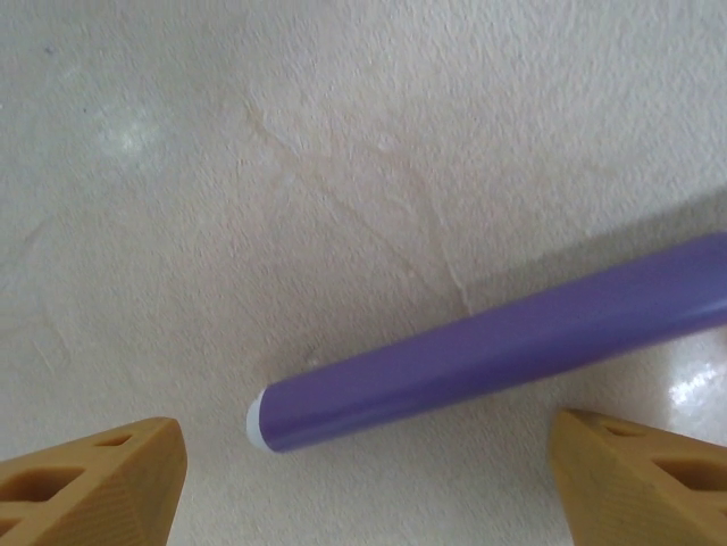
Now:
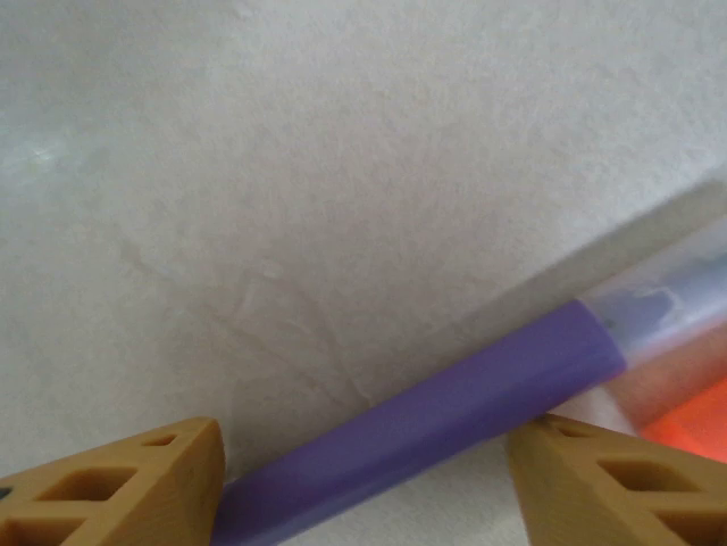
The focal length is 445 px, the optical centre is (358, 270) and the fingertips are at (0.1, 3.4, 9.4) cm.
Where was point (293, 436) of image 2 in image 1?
[379, 321]
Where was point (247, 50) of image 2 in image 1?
out of view
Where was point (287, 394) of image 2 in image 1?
[381, 275]
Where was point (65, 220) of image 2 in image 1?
[201, 82]
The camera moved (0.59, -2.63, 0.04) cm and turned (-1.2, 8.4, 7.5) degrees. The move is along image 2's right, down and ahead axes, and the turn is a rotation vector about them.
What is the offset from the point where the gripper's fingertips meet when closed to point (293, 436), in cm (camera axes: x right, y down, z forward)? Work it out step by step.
Same point in image 1: (379, 321)
Lens distortion: small
Corrected for the turn = (379, 321) rotated by (1.2, -8.4, -7.5) degrees = (320, 313)
Shift in y = 313 - 436 = -123 px
Pixels from centre = 313 - 270 = 43 px
Depth = (focal length · move down - pixels from centre · move ahead) / shift = (445 · (-2.63) - 43 · 0.04) / (-123) = (-1170.35 - 1.72) / (-123) = -1172.07 / (-123) = 9.5 cm
Right of the camera = (x - centre x) · depth / focal length = (293 - 358) · 9.5 / 445 = -1.4 cm
Down from the camera = (y - centre y) · depth / focal length = (436 - 270) · 9.5 / 445 = 3.5 cm
Offset = (right, down, depth) - fingertips = (-1.4, 3.5, 9.5) - (0.1, 3.4, 9.4) = (-1.5, 0.1, 0.1) cm
Is that point where the fingertips would close? yes
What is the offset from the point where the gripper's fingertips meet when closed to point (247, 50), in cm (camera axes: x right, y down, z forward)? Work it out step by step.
Same point in image 1: out of view, so can't triangulate
Depth ≈ 7.5 cm
Right of the camera = (x - centre x) · depth / focal length = (247 - 358) · 7.5 / 445 = -1.9 cm
Down from the camera = (y - centre y) · depth / focal length = (50 - 270) · 7.5 / 445 = -3.7 cm
Offset = (right, down, depth) - fingertips = (-1.9, -3.7, 7.5) - (0.1, 3.4, 9.4) = (-2.0, -7.1, -1.9) cm
Is that point where the fingertips would close? no
